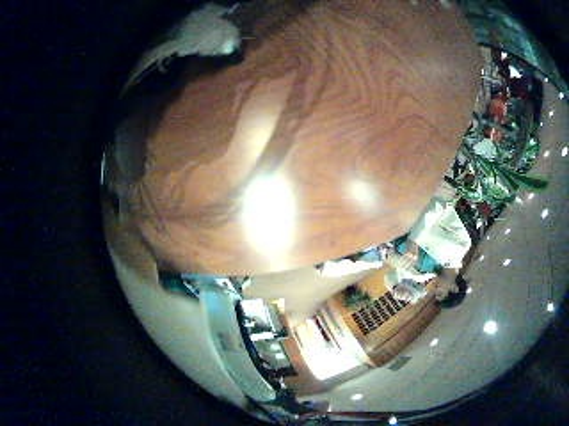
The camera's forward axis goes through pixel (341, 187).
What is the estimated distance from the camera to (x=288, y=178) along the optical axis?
10.4 centimetres

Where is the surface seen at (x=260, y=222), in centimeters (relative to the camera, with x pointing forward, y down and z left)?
(11.2, 3.3, 7.7)

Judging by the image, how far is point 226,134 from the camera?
6.4cm

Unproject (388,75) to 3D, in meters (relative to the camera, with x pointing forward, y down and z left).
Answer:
(0.091, -0.099, -0.041)

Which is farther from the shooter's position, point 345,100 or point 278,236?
point 278,236

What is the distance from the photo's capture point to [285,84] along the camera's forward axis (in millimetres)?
66

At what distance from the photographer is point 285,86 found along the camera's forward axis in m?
0.067

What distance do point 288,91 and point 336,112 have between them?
0.038 m

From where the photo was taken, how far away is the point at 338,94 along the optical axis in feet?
0.280

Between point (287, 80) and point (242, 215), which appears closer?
point (287, 80)

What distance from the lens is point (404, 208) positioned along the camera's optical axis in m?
0.256

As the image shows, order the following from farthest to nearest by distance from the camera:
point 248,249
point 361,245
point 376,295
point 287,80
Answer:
point 376,295 → point 361,245 → point 248,249 → point 287,80

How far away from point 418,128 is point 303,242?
206 millimetres

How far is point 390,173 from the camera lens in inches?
6.53

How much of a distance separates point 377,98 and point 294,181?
10.2 cm

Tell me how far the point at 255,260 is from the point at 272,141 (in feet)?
0.478

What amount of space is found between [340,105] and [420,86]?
0.344ft

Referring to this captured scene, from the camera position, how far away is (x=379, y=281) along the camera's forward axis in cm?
395.4

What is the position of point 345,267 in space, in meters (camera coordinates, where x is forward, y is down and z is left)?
(0.651, 0.428, -0.023)

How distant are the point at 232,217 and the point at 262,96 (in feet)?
0.325

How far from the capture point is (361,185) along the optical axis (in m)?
0.152

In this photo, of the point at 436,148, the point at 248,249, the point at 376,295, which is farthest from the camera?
the point at 376,295
